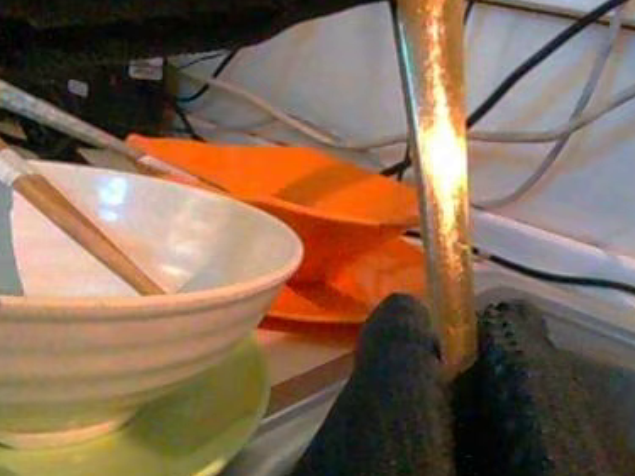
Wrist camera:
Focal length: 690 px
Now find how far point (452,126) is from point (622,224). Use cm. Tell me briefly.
The distance separating point (622,224) and point (452,126) is roughly 45.3 cm.
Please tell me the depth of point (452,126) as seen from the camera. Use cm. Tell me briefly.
The distance from the camera to point (452,126) is 8.3 cm.
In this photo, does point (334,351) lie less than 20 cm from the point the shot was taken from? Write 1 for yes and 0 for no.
0
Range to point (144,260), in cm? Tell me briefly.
The distance between the lens and point (144,260) is 27.0 cm.
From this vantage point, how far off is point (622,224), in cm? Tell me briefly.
From the viewpoint of this photo, point (622,224) is 48.4 cm away.
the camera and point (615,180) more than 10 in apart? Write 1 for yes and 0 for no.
1
